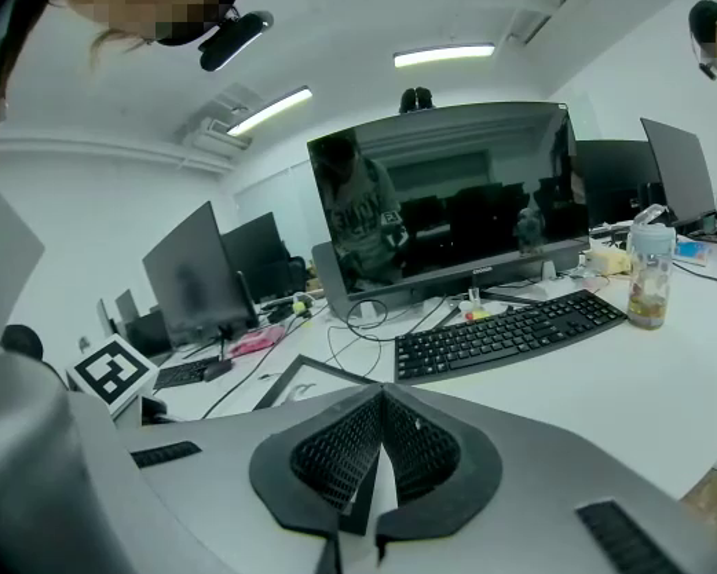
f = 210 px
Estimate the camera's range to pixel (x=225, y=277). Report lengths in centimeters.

56.0 centimeters

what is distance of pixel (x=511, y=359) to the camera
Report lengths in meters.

0.252 meters

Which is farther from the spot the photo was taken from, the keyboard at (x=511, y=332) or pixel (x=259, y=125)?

pixel (x=259, y=125)

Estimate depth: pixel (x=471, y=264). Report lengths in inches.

15.8 inches

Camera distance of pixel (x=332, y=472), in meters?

0.066 meters

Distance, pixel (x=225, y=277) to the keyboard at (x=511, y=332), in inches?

27.8 inches

